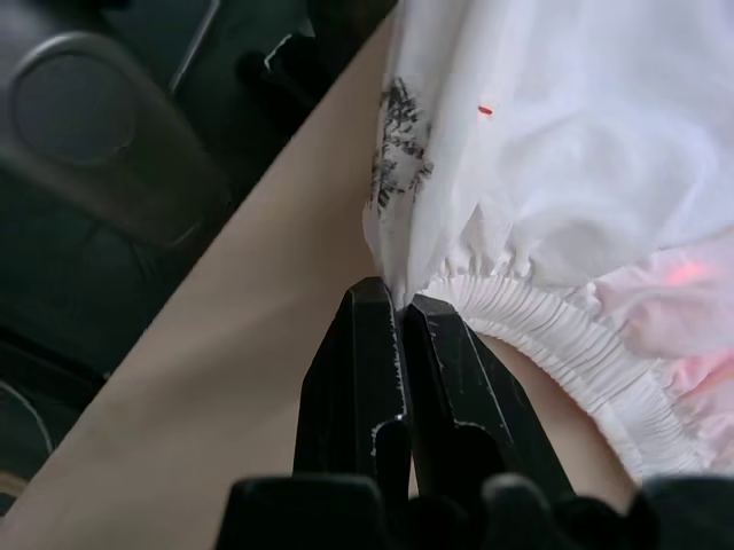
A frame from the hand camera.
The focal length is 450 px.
Tell me how far into the scene the point at (387, 265) sits, measured from the camera. Reply in plain English.
Its depth is about 8.3 cm.
What's the 3D distance the point at (481, 320) to the point at (531, 329)? Reply in plain English.
They're about 1.5 cm apart.
distance camera the point at (481, 320)
Reply in plain English.
Approximately 11.5 cm.
What's the camera depth reading for the point at (265, 199)? Reply in plain English.
Estimated at 12.6 cm.
